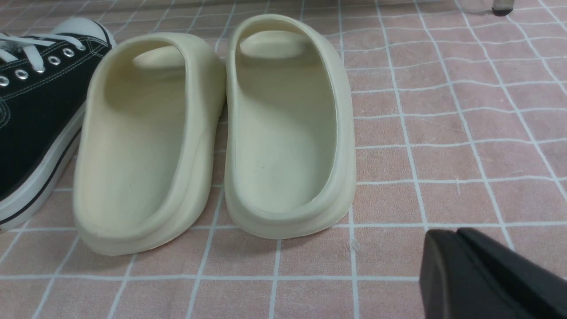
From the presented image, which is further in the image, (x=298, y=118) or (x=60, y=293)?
(x=298, y=118)

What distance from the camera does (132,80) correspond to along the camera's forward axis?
1.214ft

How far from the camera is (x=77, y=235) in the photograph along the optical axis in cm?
29.5

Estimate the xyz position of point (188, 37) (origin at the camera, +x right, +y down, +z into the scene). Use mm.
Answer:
(-88, -111, 346)

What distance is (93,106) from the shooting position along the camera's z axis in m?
0.324

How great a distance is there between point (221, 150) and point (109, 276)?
12.8 cm

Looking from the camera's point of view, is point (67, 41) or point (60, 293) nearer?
point (60, 293)

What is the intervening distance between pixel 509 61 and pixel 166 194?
1.133 ft

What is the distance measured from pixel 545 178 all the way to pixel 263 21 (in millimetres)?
241

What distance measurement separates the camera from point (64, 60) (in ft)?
1.252

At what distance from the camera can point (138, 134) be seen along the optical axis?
341mm

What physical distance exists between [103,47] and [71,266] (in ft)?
0.805

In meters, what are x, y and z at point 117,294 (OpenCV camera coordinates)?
(-0.112, 0.082, 0.258)

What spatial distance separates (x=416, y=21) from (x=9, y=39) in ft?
1.380

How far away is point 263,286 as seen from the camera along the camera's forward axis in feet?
0.830

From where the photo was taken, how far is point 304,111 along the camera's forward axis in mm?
339

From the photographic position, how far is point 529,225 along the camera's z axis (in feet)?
0.869

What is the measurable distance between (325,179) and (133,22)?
41.7 centimetres

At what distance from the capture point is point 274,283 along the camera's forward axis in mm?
254

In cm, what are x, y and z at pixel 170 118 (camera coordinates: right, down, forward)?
(-10.8, -4.3, 35.6)

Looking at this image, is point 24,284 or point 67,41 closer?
point 24,284
